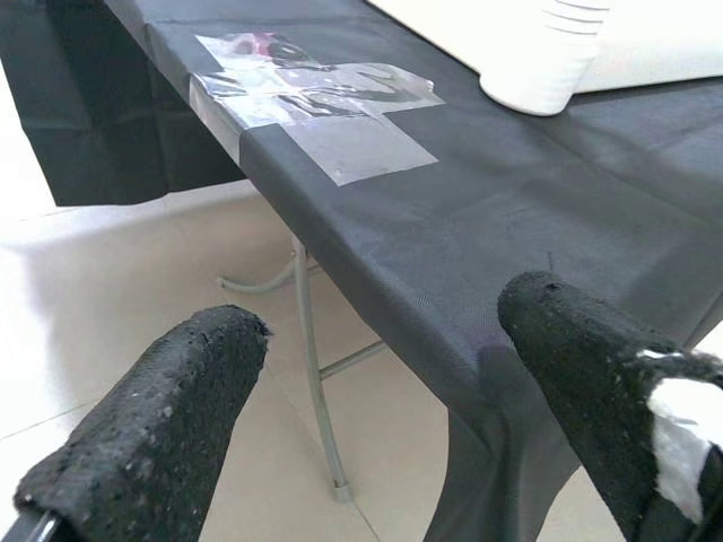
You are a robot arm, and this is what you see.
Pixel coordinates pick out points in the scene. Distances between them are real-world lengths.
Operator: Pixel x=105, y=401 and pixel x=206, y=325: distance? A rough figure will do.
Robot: 23 mm
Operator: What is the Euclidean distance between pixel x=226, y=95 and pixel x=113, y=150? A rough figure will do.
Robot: 741 mm
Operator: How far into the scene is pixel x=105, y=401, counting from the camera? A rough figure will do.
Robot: 63 mm
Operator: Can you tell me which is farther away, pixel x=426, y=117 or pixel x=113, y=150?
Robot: pixel x=113, y=150
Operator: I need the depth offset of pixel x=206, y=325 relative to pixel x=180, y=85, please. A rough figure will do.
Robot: -217 mm
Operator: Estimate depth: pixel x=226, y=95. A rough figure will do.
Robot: 262 mm
